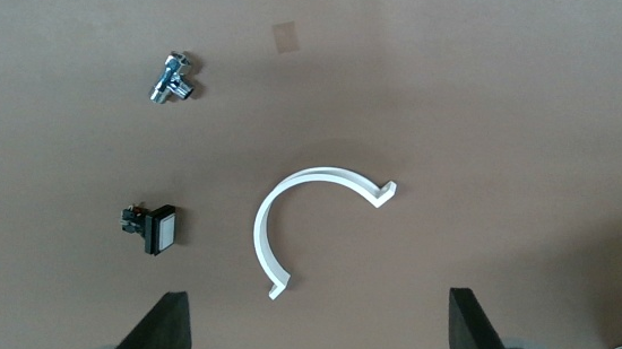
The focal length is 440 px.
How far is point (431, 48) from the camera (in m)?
0.433
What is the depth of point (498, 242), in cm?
47.6
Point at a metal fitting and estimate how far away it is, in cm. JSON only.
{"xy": [171, 77], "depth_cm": 46.1}
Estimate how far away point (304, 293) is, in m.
0.523
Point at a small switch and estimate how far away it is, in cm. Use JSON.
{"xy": [154, 229], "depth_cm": 49.0}
